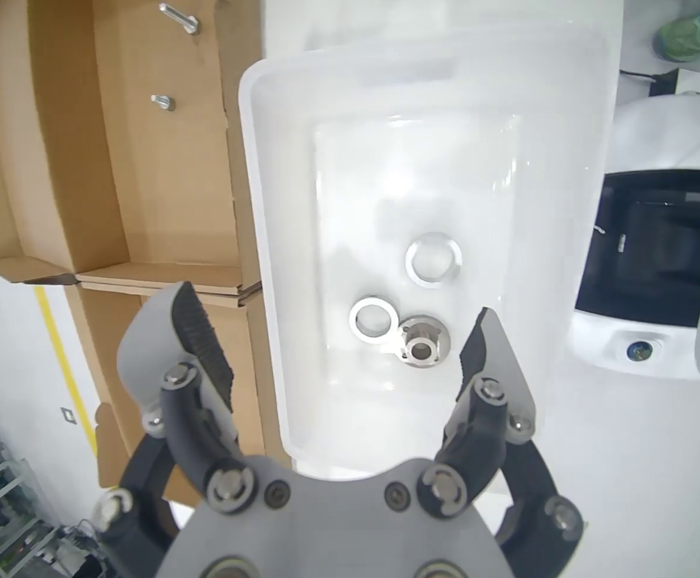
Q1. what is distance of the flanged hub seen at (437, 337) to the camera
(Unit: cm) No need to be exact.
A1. 27 cm.

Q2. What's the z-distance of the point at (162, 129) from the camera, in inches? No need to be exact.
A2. 11 in.

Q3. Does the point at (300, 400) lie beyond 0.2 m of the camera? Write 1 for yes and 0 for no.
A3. 1

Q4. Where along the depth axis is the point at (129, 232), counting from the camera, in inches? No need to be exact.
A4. 13 in.

